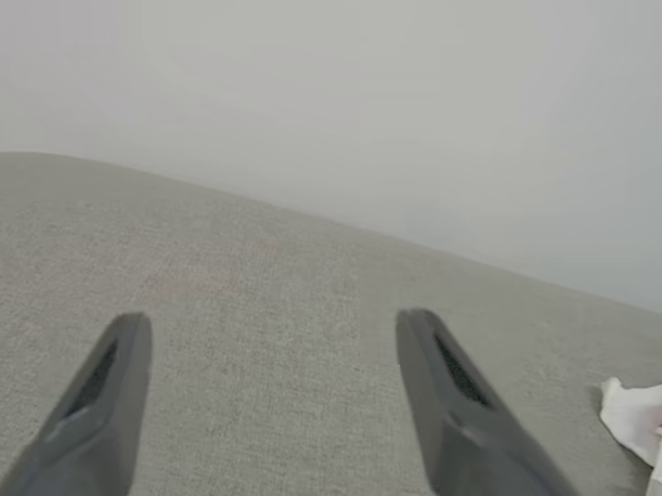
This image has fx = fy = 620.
Query: does the point at [230, 213] sit further than 50 inches away from the lens
A: No
B: Yes
Result: A
Query: Order the point at [102, 208] and the point at [82, 149] by distance to the camera: which is closest?
A: the point at [82, 149]
B: the point at [102, 208]
Result: B
Query: In this picture, how far from the camera is the point at [520, 69]?
A: 24 inches
B: 39 inches
Result: A
Query: whats closer to the camera the point at [635, 41] or the point at [489, 296]
A: the point at [635, 41]
B: the point at [489, 296]
Result: B
Query: How far is the point at [582, 222] from where the picture was taken?
A: 27 inches
B: 17 inches
C: 11 inches
D: 43 inches
Result: A
Query: Taking depth into account, what's the distance between the point at [82, 149] and the point at [102, 208]?
A: 5 inches
B: 18 inches
C: 33 inches
D: 9 inches
Result: D
